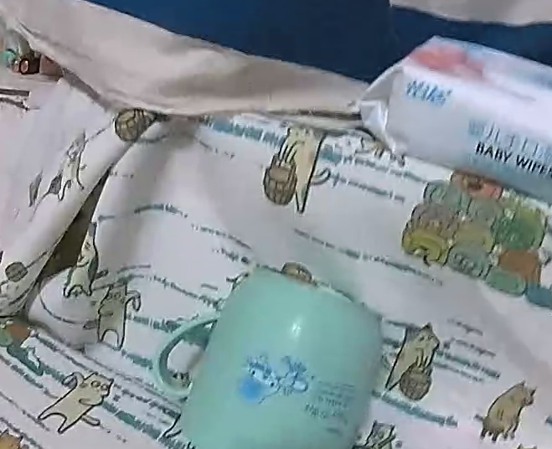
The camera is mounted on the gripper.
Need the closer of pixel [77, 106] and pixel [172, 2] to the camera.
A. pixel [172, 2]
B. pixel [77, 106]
A
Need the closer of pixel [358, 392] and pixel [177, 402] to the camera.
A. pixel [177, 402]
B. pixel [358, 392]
B
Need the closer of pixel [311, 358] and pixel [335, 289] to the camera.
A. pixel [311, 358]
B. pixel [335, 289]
A
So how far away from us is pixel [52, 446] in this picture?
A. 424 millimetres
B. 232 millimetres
B
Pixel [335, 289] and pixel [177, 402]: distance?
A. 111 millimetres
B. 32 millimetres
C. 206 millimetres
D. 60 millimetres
A
